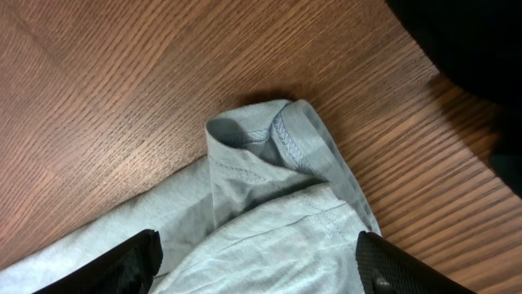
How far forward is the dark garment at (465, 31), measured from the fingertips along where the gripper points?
6.5 cm
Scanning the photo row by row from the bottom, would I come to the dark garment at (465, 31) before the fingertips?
no
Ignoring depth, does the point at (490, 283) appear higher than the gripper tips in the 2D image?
no
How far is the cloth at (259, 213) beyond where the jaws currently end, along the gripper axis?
6.4 cm
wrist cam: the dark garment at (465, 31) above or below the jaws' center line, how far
6.9 cm up
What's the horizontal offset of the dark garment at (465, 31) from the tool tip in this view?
9.8 cm right
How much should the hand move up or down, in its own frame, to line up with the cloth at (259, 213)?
3.8 cm down
